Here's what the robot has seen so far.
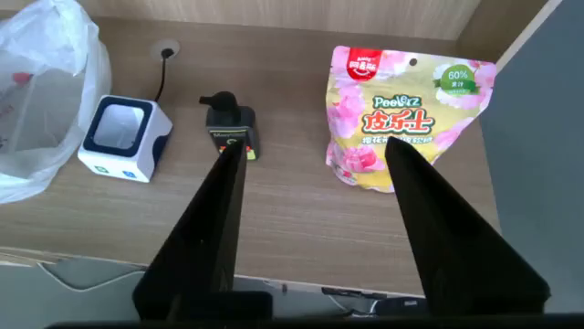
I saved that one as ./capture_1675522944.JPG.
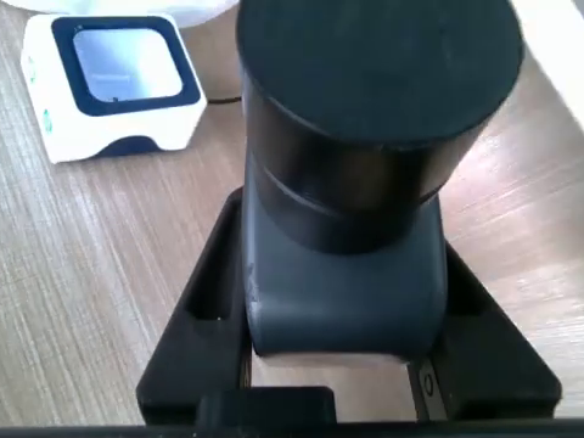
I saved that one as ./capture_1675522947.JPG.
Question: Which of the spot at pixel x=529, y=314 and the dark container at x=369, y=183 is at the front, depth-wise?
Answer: dark container at x=369, y=183

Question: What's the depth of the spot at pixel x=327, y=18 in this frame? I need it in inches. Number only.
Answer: 2.0

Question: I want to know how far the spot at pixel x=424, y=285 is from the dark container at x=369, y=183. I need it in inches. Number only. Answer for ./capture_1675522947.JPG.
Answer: 1.3

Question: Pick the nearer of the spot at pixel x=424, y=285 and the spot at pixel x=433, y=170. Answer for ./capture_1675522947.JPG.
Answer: spot at pixel x=433, y=170

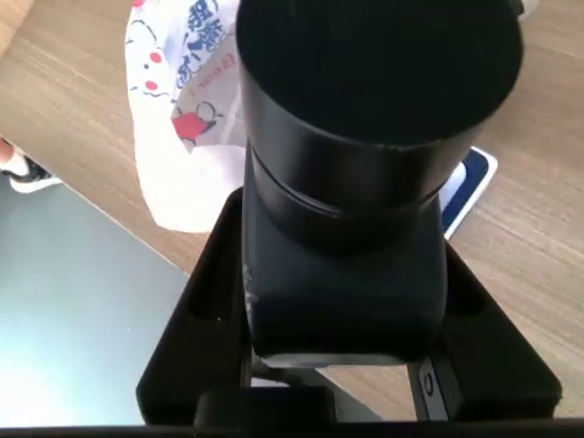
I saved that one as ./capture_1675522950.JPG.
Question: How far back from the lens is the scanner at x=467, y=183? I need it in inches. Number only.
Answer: 12.1

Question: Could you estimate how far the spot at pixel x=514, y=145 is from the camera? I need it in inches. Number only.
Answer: 14.5

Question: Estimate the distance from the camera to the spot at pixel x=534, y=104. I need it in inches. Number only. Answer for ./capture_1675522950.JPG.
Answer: 14.4

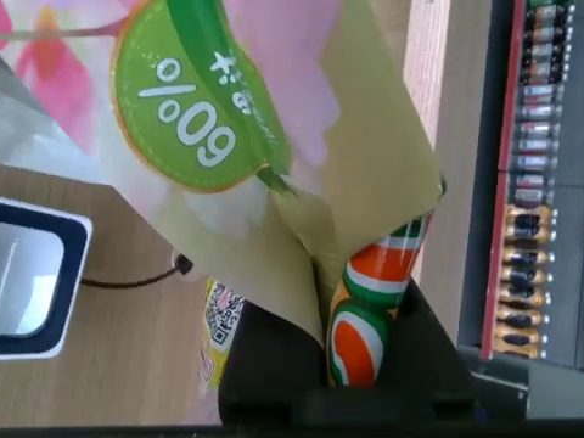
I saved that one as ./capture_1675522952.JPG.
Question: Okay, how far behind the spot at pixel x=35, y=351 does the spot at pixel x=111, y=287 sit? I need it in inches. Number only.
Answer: 4.1

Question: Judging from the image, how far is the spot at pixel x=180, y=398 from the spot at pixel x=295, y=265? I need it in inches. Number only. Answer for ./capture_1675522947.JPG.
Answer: 1.2

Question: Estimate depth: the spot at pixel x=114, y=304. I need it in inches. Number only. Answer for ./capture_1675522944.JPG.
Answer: 37.7

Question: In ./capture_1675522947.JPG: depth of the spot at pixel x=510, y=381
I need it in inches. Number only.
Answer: 2.9

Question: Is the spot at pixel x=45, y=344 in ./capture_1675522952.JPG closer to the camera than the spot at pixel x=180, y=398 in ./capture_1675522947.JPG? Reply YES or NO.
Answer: NO

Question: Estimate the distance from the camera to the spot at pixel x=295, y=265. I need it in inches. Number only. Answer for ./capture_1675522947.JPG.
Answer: 2.9

